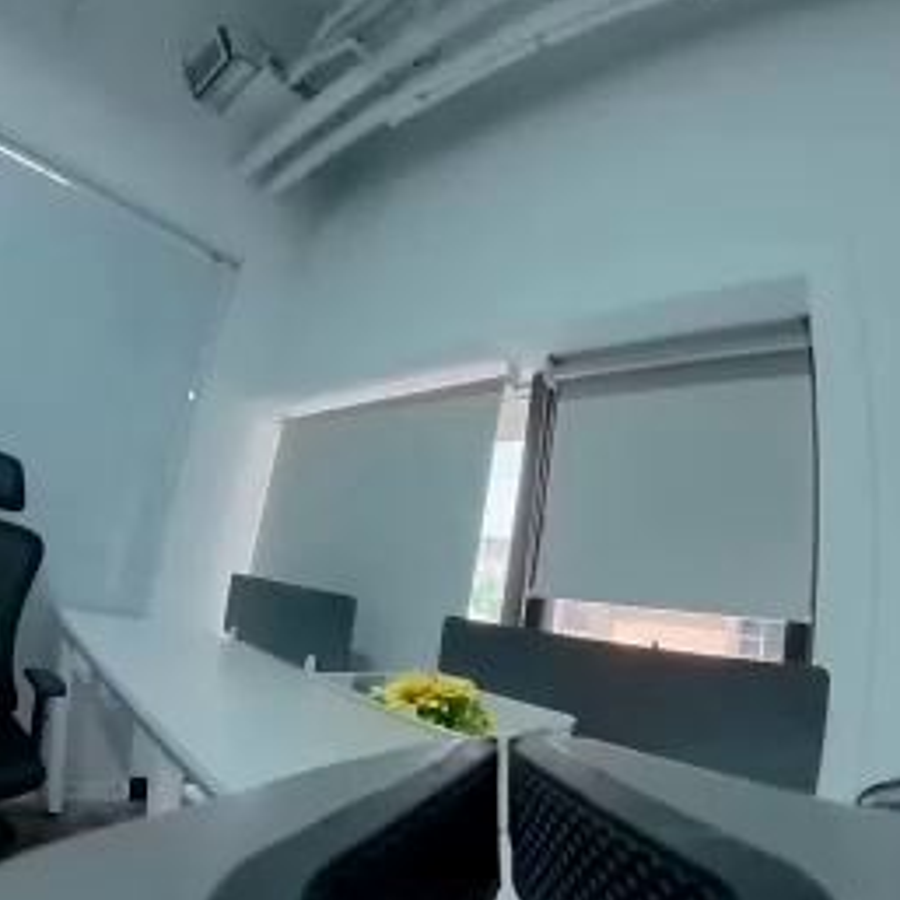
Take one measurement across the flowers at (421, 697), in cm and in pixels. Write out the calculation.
Real span ≈ 16.0 cm
Edges: (380, 689), (483, 709)
Span in pixels = sqrt((483 - 380)^2 + (709 - 689)^2) = 105 px
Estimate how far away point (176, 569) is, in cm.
191.6
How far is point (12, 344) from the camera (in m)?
1.434
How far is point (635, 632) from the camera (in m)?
1.273
